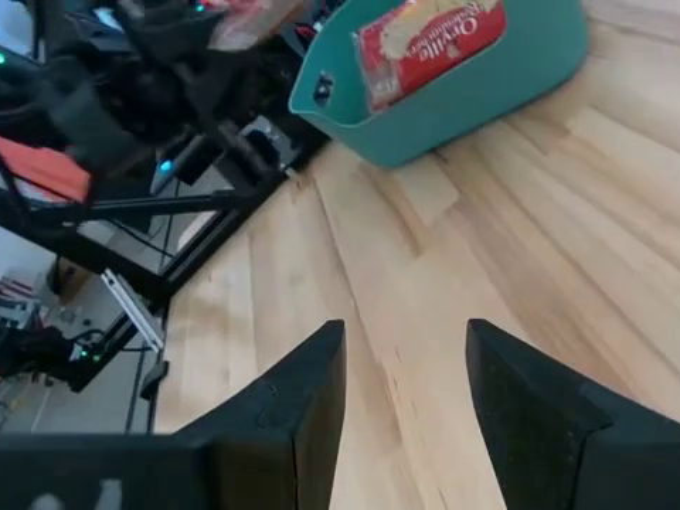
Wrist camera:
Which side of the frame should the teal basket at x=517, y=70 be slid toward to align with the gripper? left
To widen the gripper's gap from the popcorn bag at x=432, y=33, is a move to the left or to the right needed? left
